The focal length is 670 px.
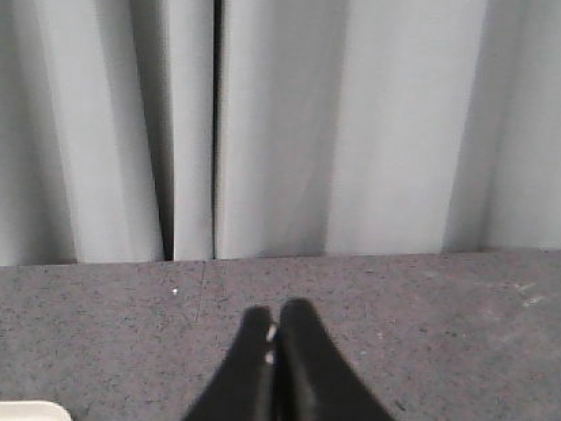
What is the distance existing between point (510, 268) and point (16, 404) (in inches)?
18.10

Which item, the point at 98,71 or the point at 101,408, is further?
the point at 98,71

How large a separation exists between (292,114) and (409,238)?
18.5 cm

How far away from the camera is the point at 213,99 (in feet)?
1.983

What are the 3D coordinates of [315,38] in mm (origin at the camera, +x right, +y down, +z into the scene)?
(32, -154, 593)

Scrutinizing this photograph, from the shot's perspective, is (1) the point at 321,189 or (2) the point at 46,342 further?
(1) the point at 321,189

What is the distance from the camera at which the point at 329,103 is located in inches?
25.13

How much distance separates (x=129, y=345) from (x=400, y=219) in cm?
29.3

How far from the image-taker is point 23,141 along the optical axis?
642 millimetres

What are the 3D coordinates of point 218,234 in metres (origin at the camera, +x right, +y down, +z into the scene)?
(-0.063, 0.024, 0.677)

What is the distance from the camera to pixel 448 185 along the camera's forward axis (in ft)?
2.113

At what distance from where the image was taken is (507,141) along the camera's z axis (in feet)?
2.165

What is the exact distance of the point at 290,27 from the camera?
0.573 meters

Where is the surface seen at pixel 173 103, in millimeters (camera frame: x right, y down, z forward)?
(-96, -95, 592)

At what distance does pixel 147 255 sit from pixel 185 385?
0.176 m

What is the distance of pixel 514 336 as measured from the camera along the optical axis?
58.9cm

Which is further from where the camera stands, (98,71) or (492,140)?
(492,140)

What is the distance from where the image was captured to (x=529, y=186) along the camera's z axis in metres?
0.687

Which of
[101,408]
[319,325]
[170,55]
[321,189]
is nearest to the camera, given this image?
[319,325]

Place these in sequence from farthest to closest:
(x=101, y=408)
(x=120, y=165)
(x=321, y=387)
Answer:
1. (x=120, y=165)
2. (x=101, y=408)
3. (x=321, y=387)

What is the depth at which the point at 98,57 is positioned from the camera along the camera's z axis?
55.9cm

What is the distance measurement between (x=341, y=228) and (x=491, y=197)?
0.517 ft

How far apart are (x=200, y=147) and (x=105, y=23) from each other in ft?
0.451
